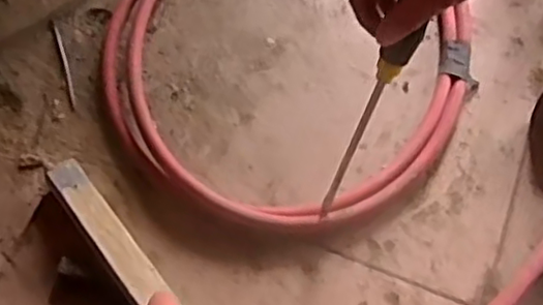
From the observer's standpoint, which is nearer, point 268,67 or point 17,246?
point 17,246

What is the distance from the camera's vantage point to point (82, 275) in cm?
56.0

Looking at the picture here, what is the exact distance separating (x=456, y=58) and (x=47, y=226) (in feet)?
1.40

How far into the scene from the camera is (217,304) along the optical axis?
22.46 inches

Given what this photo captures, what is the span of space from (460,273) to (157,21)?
1.294ft

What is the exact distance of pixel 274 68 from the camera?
27.03 inches

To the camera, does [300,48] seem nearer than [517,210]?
No

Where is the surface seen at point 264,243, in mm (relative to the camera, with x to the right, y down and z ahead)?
(-7, 82, 602)

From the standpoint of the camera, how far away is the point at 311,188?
24.39 inches

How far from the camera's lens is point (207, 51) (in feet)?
2.27

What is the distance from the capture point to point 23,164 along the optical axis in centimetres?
62.0

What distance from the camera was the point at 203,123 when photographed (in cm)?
65.0

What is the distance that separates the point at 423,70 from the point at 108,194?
340 mm

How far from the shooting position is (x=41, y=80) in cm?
66.6

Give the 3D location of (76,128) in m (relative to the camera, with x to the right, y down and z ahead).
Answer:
(-0.188, -0.023, 0.642)

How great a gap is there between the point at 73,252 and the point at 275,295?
17.7 cm

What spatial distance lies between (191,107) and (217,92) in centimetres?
3.0

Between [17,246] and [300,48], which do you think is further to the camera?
[300,48]

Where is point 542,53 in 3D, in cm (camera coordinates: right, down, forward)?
(28.3, -10.4, 71.2)

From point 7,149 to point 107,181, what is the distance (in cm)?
10.2

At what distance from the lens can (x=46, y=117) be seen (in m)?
0.65
